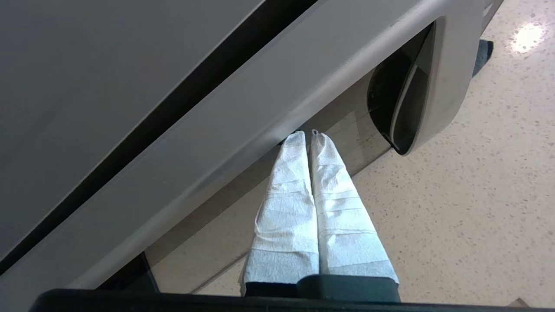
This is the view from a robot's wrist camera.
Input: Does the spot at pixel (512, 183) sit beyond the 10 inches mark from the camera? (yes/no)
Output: yes
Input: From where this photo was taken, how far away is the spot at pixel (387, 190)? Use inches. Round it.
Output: That's 14 inches.
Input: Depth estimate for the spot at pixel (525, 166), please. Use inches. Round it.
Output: It's roughly 12 inches from the lens.
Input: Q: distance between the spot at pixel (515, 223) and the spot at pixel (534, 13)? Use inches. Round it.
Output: The distance is about 10 inches.
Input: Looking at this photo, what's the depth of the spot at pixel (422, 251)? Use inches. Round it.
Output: It's about 13 inches away.
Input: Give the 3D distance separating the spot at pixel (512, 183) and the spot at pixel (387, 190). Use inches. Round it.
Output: That's roughly 5 inches.
